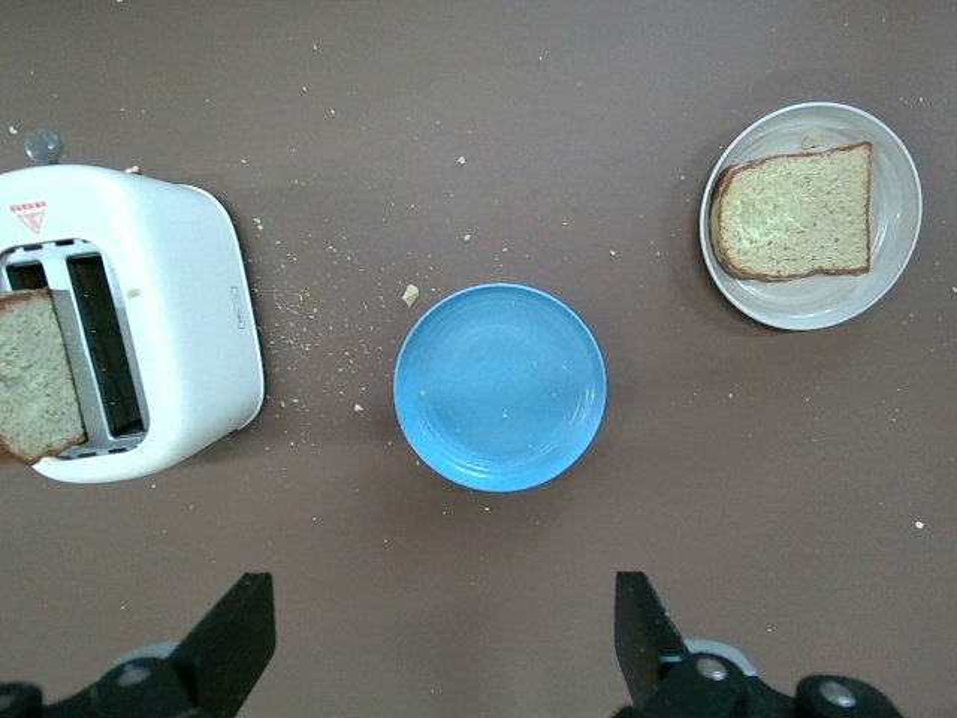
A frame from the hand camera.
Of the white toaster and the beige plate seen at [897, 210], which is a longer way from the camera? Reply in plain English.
The beige plate is further away.
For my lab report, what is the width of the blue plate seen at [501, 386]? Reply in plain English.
19.8 centimetres, roughly.
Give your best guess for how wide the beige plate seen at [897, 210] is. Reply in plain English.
19.8 centimetres or so.
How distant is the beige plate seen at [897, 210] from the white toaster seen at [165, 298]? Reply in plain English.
Best guess: 61.2 centimetres.
